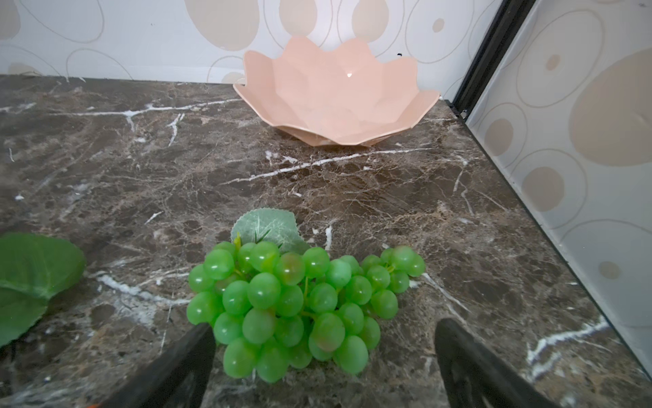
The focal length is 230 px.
Prompt: Given the surface at [412, 347] and the surface at [431, 171], return the one closer to the camera.
Response: Pretty sure it's the surface at [412, 347].

Prompt: How far apart are the surface at [144, 347] and the surface at [268, 115] in real space, point to point?
Response: About 23.0 centimetres, straight-line.

Prompt: In terms of distance to the camera, which is greater: the surface at [272, 372] or the surface at [144, 347]?
Response: It would be the surface at [144, 347].

